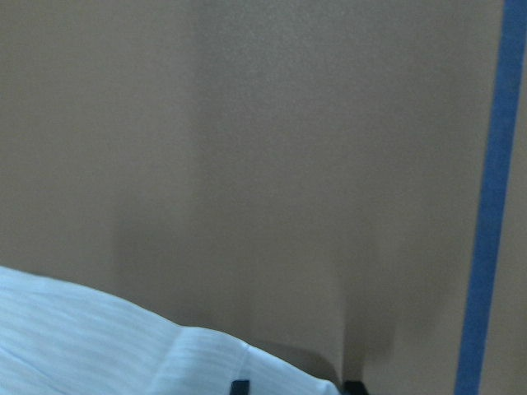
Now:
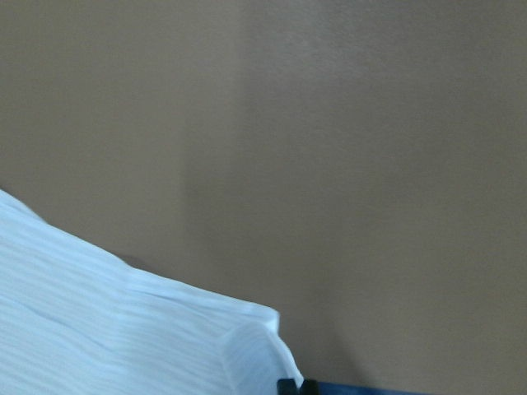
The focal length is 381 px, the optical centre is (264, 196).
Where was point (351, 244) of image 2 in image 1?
[179, 202]
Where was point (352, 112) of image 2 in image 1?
[179, 27]
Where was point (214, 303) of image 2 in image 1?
[0, 278]
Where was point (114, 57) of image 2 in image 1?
out of view
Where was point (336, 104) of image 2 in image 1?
[159, 16]
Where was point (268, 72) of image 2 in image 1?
out of view
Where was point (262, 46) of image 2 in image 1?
out of view
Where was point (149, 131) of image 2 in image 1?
out of view
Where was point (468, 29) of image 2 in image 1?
out of view
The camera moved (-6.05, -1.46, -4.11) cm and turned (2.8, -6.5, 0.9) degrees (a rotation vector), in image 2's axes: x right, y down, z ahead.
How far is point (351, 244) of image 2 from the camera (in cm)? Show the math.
In image 1: (179, 202)
Lens distortion: small
With the camera's turn undone = (179, 202) rotated by (-2.8, 6.5, -0.9) degrees = (224, 221)
Disparity in x = 224 − 351 = -127 px
Pixels from centre = 224 − 264 = -40 px
Depth = (focal length × move right − pixels from centre × move ahead) / disparity = (381 × (-6.05) − (-40) × (-4.11)) / (-127) = (-2305.05 − 164.4) / (-127) = -2469.45 / (-127) = 19.4 cm
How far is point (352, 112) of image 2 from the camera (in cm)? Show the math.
In image 1: (179, 27)
Lens distortion: small
With the camera's turn undone = (179, 27) rotated by (-2.8, 6.5, -0.9) degrees = (222, 53)
Disparity in x = 222 − 352 = -130 px
Pixels from centre = 222 − 264 = -42 px
Depth = (focal length × move right − pixels from centre × move ahead) / disparity = (381 × (-6.05) − (-42) × (-4.11)) / (-130) = (-2305.05 − 172.62) / (-130) = -2477.67 / (-130) = 19.1 cm
